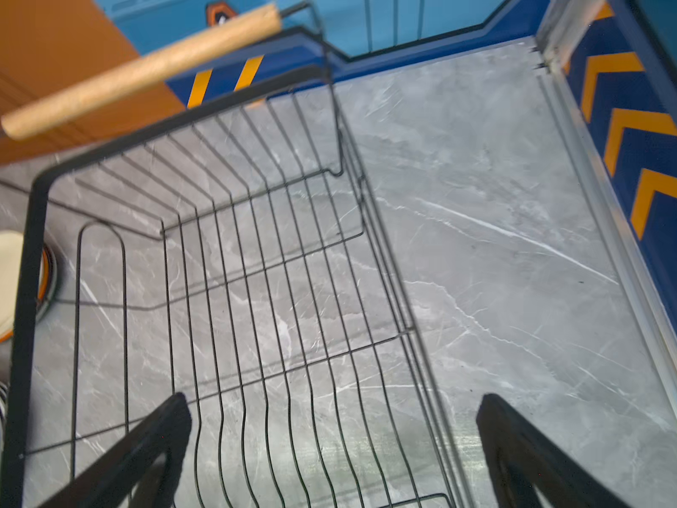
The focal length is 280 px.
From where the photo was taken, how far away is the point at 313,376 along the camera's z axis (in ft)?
1.10

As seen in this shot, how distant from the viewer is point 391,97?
1.369 feet

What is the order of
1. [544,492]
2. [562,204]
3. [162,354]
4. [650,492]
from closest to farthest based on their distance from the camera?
[544,492], [650,492], [562,204], [162,354]

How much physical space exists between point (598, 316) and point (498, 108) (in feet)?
0.87

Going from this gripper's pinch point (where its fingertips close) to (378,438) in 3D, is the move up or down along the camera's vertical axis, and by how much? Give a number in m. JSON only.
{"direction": "down", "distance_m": 0.134}

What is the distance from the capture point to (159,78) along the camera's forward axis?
23.5 cm

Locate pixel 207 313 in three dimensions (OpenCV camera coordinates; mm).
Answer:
(-173, 73, 379)

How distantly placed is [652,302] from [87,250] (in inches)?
29.70

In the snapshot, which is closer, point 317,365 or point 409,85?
point 317,365

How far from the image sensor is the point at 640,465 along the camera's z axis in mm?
264

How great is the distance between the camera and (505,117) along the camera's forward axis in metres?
0.38

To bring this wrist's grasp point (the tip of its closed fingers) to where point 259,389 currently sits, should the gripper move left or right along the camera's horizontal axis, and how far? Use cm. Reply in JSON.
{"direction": "left", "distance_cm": 9.3}

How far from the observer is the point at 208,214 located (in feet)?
1.38

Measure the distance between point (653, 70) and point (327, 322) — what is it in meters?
0.44

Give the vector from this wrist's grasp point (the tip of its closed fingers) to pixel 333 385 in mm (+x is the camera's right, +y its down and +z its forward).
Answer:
(-5, 92, 232)

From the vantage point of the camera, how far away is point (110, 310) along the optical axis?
1.337 ft

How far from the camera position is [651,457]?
26.4 centimetres

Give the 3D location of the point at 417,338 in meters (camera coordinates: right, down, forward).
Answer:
(0.089, 0.089, 0.324)

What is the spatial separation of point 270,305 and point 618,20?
528 millimetres

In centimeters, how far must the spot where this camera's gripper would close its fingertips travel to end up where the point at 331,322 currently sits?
25.2

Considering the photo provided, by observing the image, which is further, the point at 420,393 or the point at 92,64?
the point at 92,64

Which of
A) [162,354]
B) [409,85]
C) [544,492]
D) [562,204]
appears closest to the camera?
[544,492]

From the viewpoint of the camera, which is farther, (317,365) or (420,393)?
(317,365)

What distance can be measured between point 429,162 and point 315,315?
0.24 m

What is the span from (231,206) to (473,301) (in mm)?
343

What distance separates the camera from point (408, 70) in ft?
1.39

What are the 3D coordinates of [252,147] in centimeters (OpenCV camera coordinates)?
(-13.4, -15.6, 44.0)
